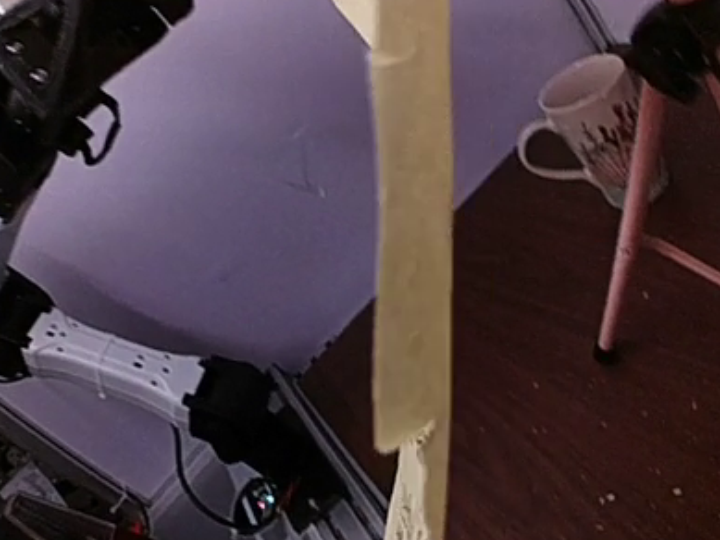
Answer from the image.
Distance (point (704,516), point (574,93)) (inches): 16.9
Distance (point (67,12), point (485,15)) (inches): 28.8
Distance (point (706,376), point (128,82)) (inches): 27.0
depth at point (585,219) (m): 0.642
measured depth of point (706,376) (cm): 41.2
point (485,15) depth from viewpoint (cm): 86.5
